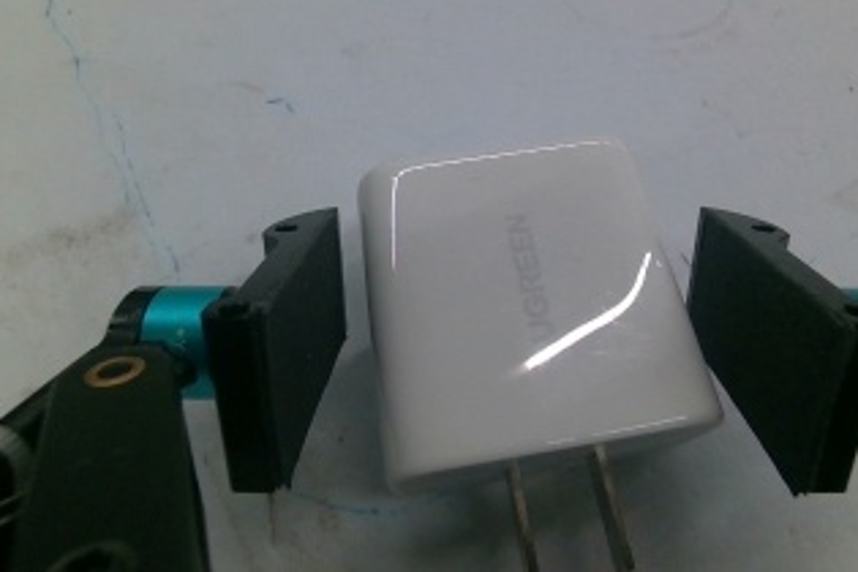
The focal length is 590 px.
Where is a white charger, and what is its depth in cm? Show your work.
Position in the image: (540, 358)
Opposite edges: (509, 153), (555, 455)
Apparent size = √((555 − 509)² + (455 − 153)²) = 305 px
Real size ≈ 4.2 cm
Depth = focal length × real size ÷ apparent size = 590 × 4.2 ÷ 305 = 8.1 cm
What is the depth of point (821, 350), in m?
0.066
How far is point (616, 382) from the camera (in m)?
0.074
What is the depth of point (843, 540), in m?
0.096
